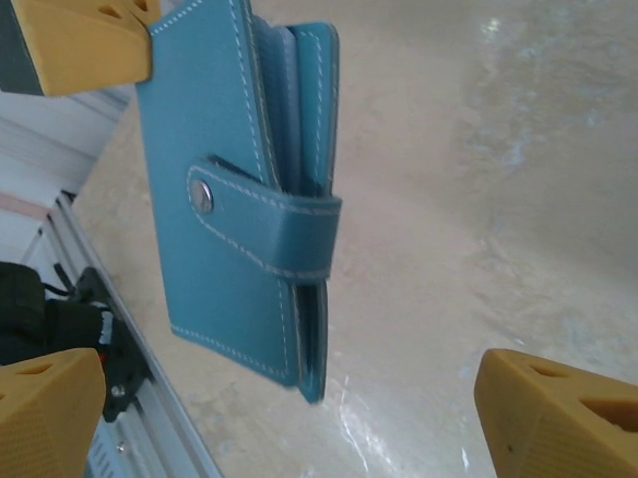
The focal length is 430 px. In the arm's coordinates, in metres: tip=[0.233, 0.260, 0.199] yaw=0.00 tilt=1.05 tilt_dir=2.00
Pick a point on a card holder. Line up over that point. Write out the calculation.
Card holder: at (238, 98)
Going straight down, the gripper lands at: (500, 396)
Offset right in the picture ≈ 0.000 m
Offset up in the picture ≈ 0.061 m
Picture right, in the arm's axes = (cos(yaw), sin(yaw)) = (cos(0.00), sin(0.00)) = (1.000, 0.000)
Picture up, in the arm's axes = (-sin(yaw), cos(yaw)) = (0.000, 1.000)
Move = offset right * picture right + offset up * picture up = 0.000 * (1.000, 0.000) + 0.061 * (0.000, 1.000) = (0.000, 0.061) m
New position = tip + move = (0.233, 0.260) + (0.000, 0.061) = (0.233, 0.321) m
Distance to move = sqrt(0.000^2 + 0.061^2) = 0.061 m
Lined up already (within 0.02 m)? 0.061 >= 0.02, so no
